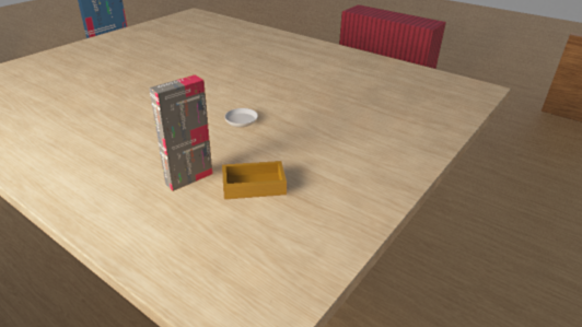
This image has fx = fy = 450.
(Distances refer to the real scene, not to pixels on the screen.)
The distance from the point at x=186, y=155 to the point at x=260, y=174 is 153 mm.
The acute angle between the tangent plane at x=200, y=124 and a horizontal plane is 90°.
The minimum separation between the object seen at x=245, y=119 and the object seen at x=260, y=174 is 189 mm.
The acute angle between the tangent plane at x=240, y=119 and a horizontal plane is 5°.
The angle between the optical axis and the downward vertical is 56°.
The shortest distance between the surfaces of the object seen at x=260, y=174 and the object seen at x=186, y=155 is 23 mm.
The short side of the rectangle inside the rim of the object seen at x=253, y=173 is 57 mm.
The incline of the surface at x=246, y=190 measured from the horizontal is 89°.
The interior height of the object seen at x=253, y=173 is 24 mm.
